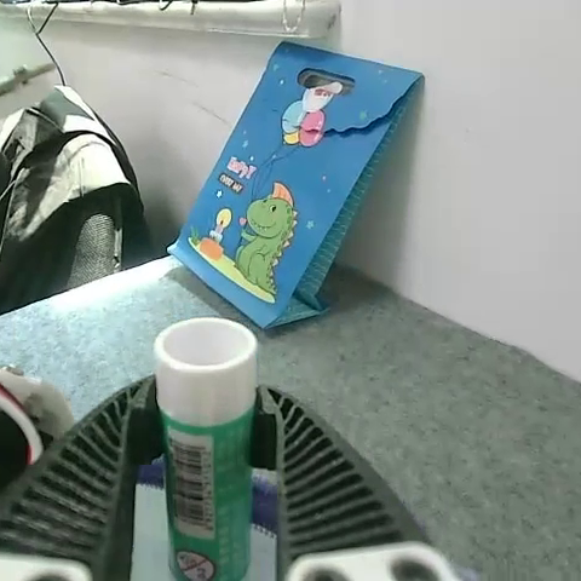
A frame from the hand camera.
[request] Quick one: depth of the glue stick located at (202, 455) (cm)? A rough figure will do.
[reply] It's roughly 12 cm from the lens.
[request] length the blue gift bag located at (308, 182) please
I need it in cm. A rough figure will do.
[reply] It comes to about 26 cm.
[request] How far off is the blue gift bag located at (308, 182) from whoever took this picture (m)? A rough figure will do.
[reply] 0.50 m or so.
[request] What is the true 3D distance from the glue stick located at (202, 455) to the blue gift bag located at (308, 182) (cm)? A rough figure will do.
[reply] approx 41 cm
